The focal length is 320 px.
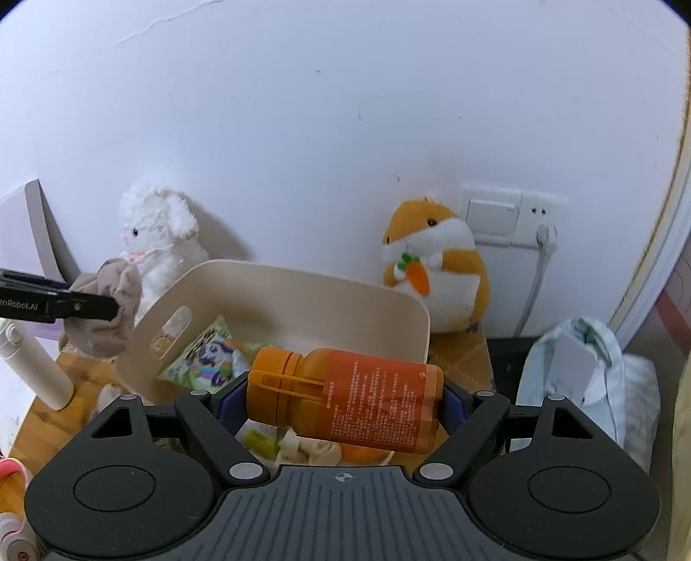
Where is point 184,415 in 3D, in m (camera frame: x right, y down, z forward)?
(-0.045, 0.031, 0.074)

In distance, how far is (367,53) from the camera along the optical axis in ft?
0.912

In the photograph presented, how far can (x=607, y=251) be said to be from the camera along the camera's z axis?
0.405m

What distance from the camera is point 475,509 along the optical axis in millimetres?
44

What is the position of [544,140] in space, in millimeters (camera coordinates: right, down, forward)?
(248, -208, 318)

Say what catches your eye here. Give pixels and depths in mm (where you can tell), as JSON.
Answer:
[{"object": "orange hamster plush", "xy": [436, 268], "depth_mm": 351}, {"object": "orange bottle", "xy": [350, 397]}]

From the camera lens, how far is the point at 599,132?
29.0cm

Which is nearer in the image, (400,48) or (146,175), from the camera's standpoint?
(400,48)

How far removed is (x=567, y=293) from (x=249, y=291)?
507mm

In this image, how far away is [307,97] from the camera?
12.47 inches

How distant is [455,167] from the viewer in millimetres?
362

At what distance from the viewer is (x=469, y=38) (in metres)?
0.250

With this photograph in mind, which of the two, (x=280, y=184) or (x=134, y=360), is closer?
(x=134, y=360)

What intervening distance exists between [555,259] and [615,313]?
23.7 centimetres

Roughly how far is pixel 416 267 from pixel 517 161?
0.201m

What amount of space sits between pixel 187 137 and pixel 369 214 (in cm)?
27.1

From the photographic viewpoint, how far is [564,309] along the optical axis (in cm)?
48.7
